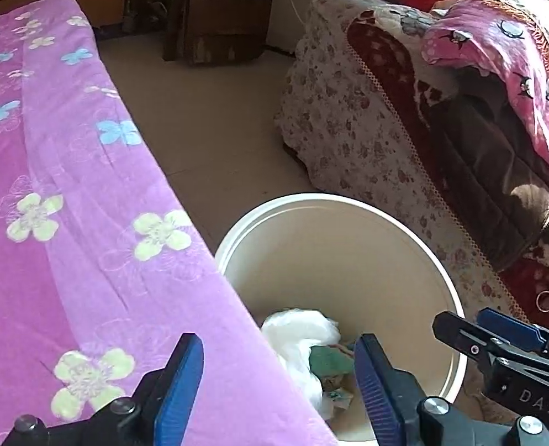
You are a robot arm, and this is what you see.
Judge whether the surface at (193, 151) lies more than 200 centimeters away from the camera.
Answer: No.
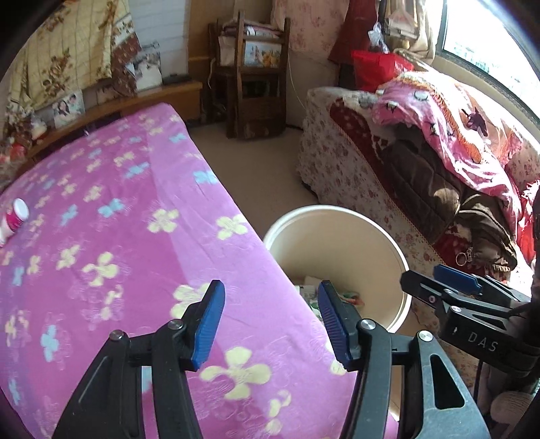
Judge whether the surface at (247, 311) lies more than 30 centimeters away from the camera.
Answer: No.
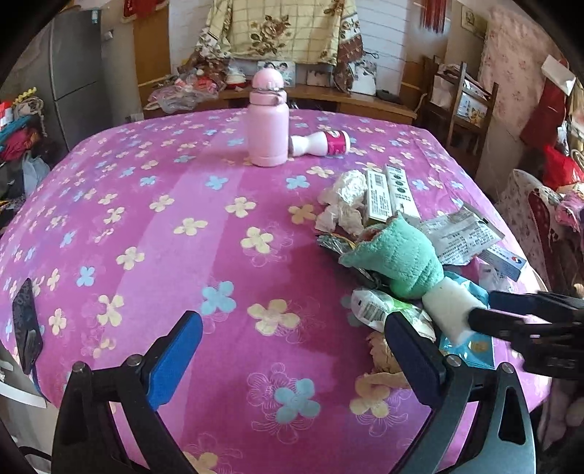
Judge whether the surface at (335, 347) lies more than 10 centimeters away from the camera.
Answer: Yes.
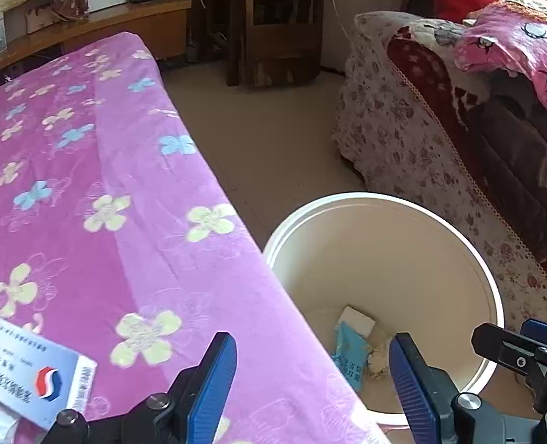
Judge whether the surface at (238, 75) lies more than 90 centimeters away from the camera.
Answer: Yes.
